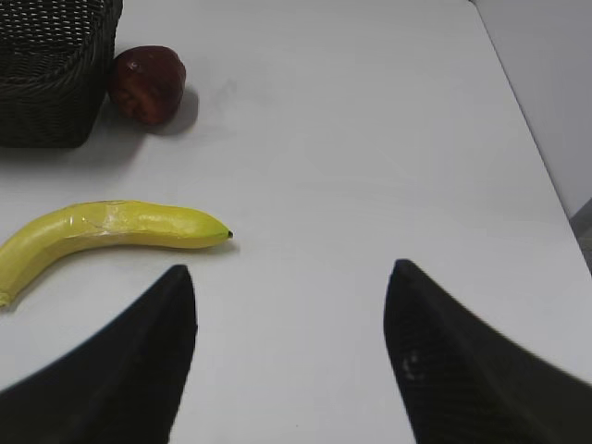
[request] Find out if point 124,40 is farther than 410mm from the camera
[reply] Yep
[request] Tell me how far into the scene point 300,430 sits, measured from the camera. Use millimeters. Just the number.
[reply] 310
[request] How far would I have to move to get from point 471,381 to point 300,430 in a straight line, in millimeters? Just the number.
[reply] 266
[request] is point 332,249 more distant from the lens than point 471,381
[reply] Yep
[request] From this vantage point, how far off is point 153,214, in millimeters? Just the number.
[reply] 378
[request] Point 564,213 is how far from the camera, in millimeters? Just the number.
[reply] 423
